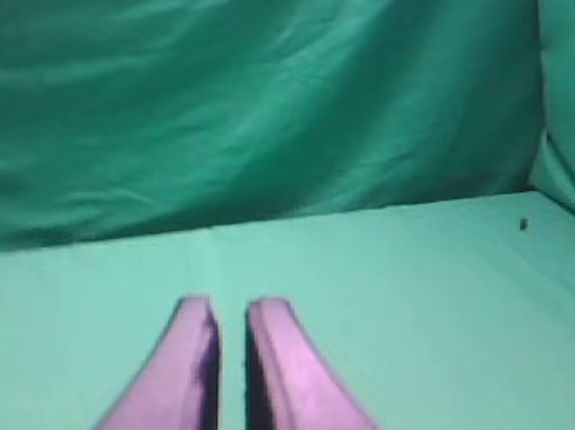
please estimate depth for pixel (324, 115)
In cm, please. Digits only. 74.5
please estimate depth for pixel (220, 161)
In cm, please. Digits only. 76.5
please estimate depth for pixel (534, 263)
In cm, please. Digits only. 63.5
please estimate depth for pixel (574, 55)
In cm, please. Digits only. 64.8
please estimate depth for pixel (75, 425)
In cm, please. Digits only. 52.3
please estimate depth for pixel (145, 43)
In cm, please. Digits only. 72.2
